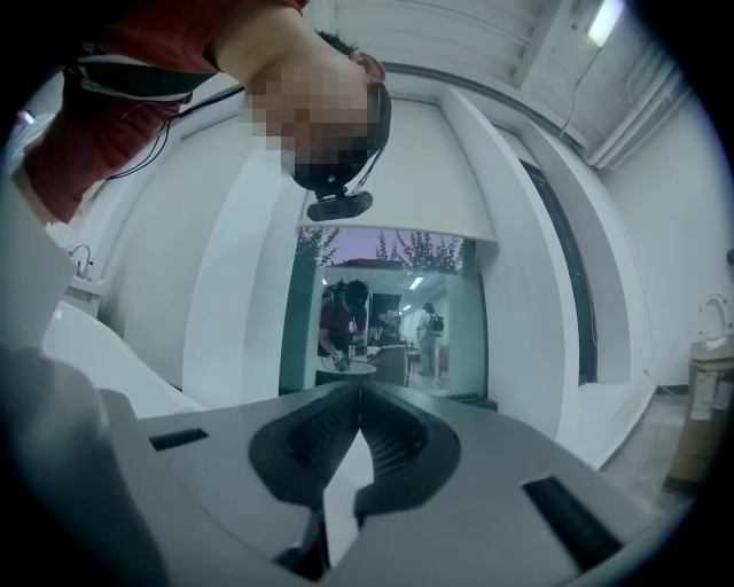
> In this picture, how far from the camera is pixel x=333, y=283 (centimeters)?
91.8 cm
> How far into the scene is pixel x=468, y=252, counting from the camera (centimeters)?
81.7 cm
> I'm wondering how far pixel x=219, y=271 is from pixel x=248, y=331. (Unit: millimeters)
181 mm
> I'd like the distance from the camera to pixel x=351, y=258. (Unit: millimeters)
913 mm
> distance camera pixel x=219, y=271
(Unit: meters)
0.363 m
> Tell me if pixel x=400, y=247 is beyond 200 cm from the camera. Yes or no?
no
